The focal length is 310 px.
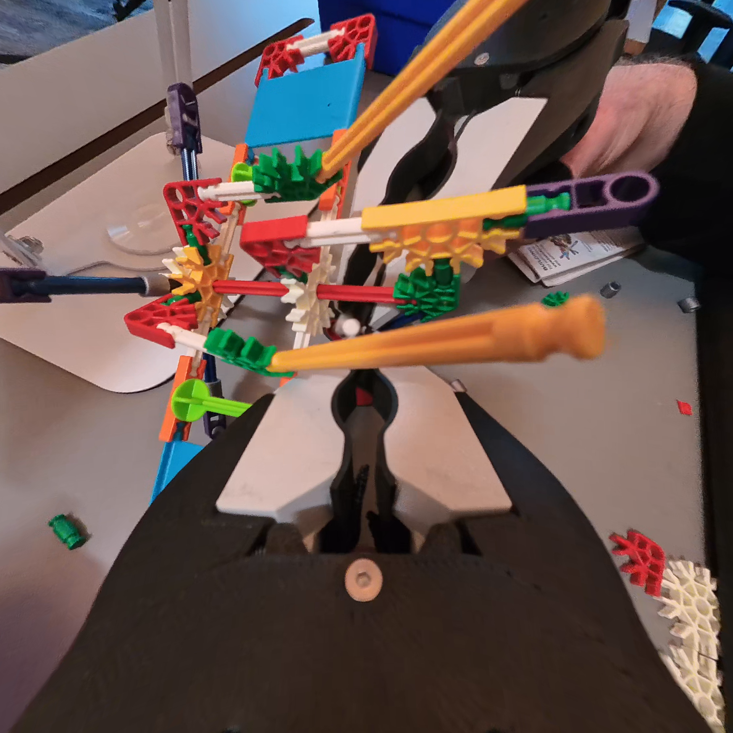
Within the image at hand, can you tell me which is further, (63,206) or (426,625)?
(63,206)

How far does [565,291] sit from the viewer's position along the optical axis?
0.24 metres

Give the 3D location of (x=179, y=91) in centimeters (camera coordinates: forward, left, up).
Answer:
(14.4, 8.8, 12.9)

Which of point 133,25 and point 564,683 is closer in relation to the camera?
point 564,683

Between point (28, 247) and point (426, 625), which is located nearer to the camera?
point (426, 625)

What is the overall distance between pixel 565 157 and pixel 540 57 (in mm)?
40

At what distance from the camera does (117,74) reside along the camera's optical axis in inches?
12.70

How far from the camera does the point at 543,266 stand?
0.23 meters

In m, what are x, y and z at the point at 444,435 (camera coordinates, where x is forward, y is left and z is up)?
(0.080, -0.020, -0.018)

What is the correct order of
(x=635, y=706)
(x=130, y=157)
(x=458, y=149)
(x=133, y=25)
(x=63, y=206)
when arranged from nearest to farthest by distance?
(x=635, y=706) < (x=458, y=149) < (x=63, y=206) < (x=130, y=157) < (x=133, y=25)

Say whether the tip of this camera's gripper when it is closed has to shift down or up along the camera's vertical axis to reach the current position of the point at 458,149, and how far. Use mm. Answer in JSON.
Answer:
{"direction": "up", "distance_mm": 70}

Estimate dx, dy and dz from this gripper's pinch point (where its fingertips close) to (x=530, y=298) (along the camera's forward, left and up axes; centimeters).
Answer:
(8.1, -12.4, 3.6)

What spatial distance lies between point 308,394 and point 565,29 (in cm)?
15.8

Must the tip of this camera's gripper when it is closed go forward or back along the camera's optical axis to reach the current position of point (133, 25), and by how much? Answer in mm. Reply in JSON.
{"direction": "forward", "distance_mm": 220}

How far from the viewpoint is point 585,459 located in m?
0.18

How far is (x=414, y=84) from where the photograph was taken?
2.73 inches

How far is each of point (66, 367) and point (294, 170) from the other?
0.585 ft

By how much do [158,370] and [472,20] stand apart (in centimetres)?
20.0

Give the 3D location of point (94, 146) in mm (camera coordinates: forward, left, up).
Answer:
(269, 239, 193)

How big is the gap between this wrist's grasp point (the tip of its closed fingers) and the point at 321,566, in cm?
11.2

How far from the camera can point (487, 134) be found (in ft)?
0.38

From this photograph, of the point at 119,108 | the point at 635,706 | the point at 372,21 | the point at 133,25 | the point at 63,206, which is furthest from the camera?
the point at 133,25

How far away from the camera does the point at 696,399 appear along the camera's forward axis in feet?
0.68

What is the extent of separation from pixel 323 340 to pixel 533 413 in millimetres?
139

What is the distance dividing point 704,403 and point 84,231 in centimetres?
44.1

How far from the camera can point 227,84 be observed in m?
0.33

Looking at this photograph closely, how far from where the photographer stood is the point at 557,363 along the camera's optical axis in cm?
20.9
